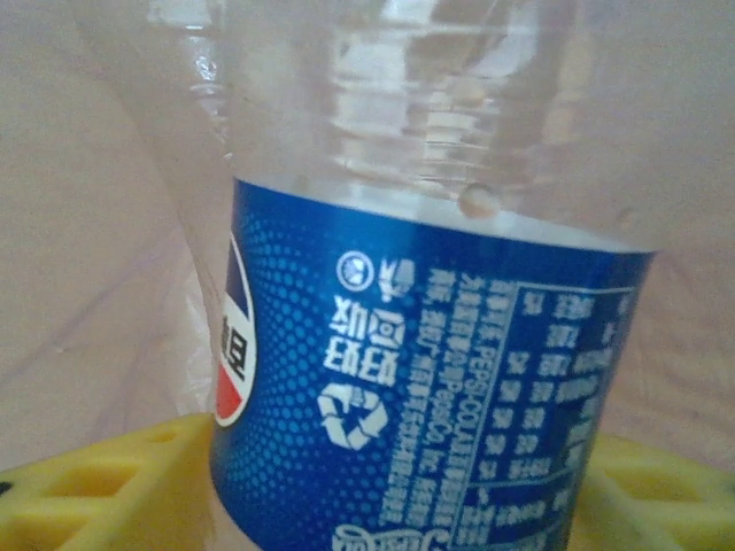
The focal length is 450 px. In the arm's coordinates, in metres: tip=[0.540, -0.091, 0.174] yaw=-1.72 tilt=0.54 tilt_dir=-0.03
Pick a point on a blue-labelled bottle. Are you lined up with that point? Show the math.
Blue-labelled bottle: pixel (426, 378)
Spot straight below the gripper: (371, 436)
Gap right in the image ≈ 0.009 m
Gap up in the image ≈ 0.019 m
Image right, in the arm's axes = (cos(yaw), sin(yaw)) = (cos(-1.72), sin(-1.72)) = (-0.149, -0.989)
Image up, in the arm's axes = (-sin(yaw), cos(yaw)) = (0.989, -0.149)
Move = gap right · image right + gap up · image up = 0.009 · (-0.149, -0.989) + 0.019 · (0.989, -0.149) = (0.017, -0.012) m
New position = tip + move = (0.540, -0.091) + (0.017, -0.012) = (0.557, -0.103) m
Distance to move = √(0.017² + (-0.012)²) = 0.021 m
Lined up (within 0.02 m)? 0.021 ≥ 0.02, so no
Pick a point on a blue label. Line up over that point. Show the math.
Blue label: pixel (459, 378)
Spot straight below the gripper: (371, 436)
Gap right in the image ≈ 0.013 m
Gap up in the image ≈ 0.018 m
Image right, in the arm's axes = (cos(yaw), sin(yaw)) = (cos(-1.72), sin(-1.72)) = (-0.149, -0.989)
Image up, in the arm's axes = (-sin(yaw), cos(yaw)) = (0.989, -0.149)
Move = gap right · image right + gap up · image up = 0.013 · (-0.149, -0.989) + 0.018 · (0.989, -0.149) = (0.016, -0.016) m
New position = tip + move = (0.540, -0.091) + (0.016, -0.016) = (0.556, -0.107) m
Distance to move = √(0.016² + (-0.016)²) = 0.023 m
Lined up already (within 0.02 m)? 0.023 ≥ 0.02, so no
